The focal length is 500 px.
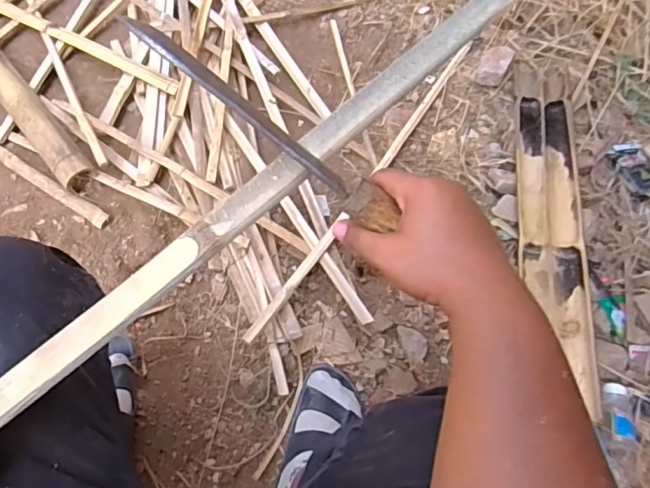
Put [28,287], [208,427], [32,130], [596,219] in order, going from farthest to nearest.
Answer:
1. [596,219]
2. [32,130]
3. [208,427]
4. [28,287]

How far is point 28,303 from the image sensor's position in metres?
0.385

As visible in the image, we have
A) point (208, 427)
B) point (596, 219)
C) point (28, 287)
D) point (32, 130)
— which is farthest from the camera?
point (596, 219)

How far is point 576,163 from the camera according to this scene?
105.3cm

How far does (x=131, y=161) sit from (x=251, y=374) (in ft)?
1.537

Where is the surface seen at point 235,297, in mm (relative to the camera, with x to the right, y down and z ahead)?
(-158, 90, 851)

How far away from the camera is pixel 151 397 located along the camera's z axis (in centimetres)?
76.6

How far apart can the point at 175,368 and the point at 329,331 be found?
0.261 m

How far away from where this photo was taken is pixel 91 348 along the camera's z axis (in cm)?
34.3

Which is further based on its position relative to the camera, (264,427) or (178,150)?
(178,150)

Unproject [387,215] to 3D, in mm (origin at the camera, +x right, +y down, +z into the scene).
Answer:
(43, -22, 387)

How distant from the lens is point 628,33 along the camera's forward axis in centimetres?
127.7

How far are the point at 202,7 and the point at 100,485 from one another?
1.031m

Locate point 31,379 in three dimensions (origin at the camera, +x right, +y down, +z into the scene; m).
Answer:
(-0.210, 0.097, 0.335)

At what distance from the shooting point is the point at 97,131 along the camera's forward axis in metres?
0.918

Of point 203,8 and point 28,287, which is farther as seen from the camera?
point 203,8

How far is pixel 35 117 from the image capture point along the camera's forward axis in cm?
86.3

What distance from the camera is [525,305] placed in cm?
33.1

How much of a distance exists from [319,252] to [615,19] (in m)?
0.965

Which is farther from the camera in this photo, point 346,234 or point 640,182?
point 640,182

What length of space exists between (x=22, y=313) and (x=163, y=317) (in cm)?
45.3

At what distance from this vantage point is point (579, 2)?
129.6 cm

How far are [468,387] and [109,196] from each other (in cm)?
78.3
